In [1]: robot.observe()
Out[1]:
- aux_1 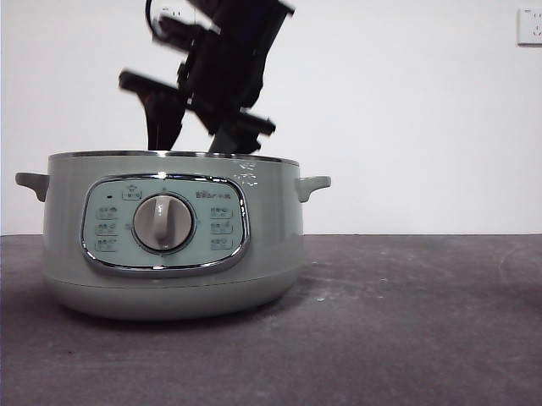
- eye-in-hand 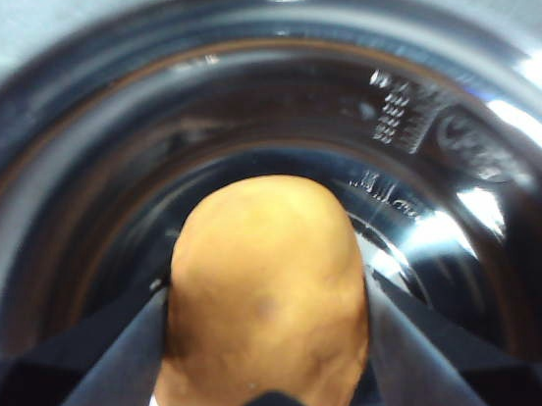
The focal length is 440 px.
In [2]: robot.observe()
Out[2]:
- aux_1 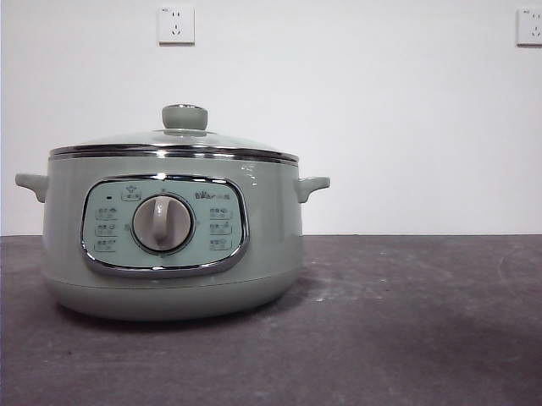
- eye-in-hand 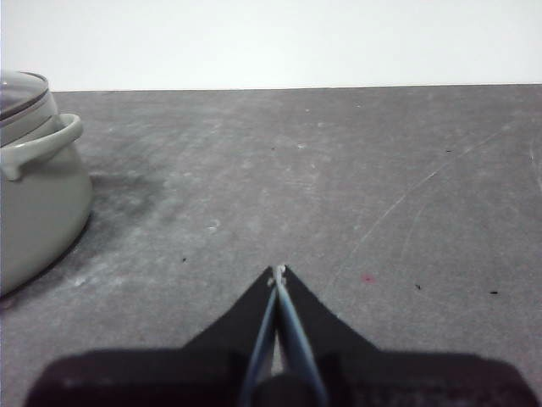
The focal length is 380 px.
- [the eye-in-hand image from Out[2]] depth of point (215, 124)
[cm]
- Roughly 62.6 centimeters.
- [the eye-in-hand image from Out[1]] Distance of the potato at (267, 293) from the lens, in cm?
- Somewhere near 10.6 centimeters.
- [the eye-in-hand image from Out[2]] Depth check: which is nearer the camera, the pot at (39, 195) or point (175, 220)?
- The closer one is the pot at (39, 195).
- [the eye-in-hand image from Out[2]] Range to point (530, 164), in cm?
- The depth is 43.3 centimeters.
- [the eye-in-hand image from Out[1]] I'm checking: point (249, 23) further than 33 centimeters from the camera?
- no
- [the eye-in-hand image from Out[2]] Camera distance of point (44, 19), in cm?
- 79.0 centimeters or so.
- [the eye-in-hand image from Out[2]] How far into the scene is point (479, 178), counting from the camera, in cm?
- Approximately 41.6 centimeters.
